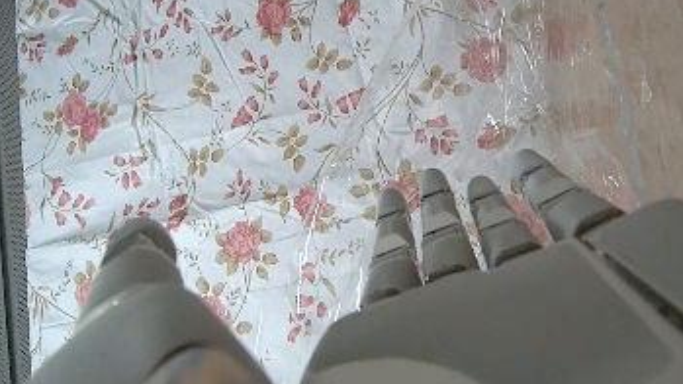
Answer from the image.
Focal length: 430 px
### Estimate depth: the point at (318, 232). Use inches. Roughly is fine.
25

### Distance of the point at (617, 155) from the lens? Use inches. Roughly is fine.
12

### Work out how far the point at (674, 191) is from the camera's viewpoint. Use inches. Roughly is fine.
9

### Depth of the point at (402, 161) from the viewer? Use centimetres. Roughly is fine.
59

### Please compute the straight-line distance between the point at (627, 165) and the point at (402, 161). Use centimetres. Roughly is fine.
33

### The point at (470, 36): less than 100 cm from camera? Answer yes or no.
Yes

